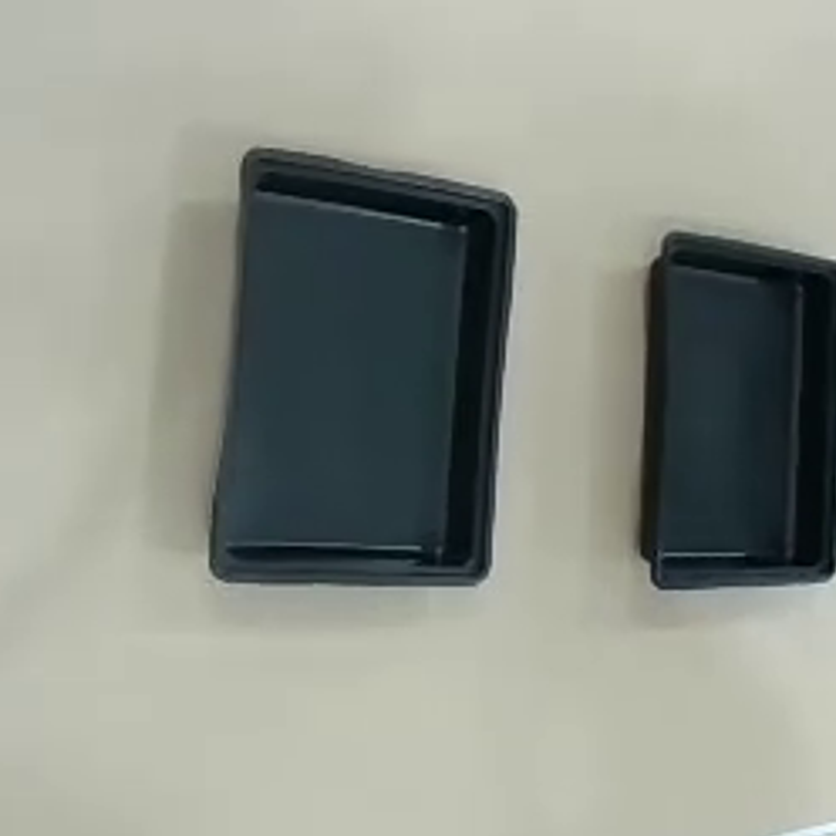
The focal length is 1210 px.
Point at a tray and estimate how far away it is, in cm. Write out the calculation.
Location: (362, 436)
Edges: (347, 581), (381, 174)
Apparent size = sqrt((381 - 347)^2 + (581 - 174)^2) = 408 px
Real size: about 18.8 cm
Distance = focal length * real size / apparent size = 1210 * 18.8 / 408 = 55.8 cm
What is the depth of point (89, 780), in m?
0.53
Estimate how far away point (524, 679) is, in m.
0.64
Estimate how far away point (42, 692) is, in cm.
50.9
